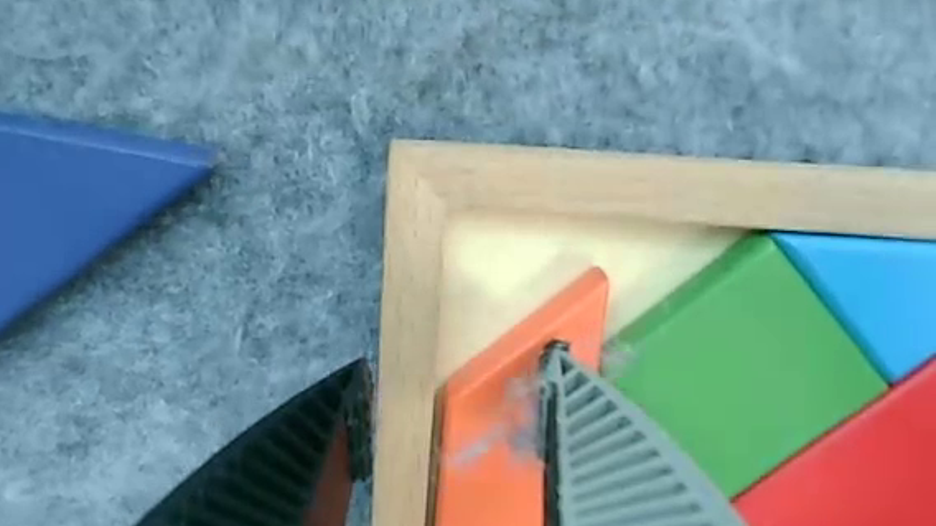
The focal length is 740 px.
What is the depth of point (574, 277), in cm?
12.7
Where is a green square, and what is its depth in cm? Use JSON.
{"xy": [744, 366], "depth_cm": 12.3}
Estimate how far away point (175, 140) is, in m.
0.12
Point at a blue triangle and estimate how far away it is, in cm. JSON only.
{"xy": [875, 281], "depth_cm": 11.8}
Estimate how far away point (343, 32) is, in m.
0.12
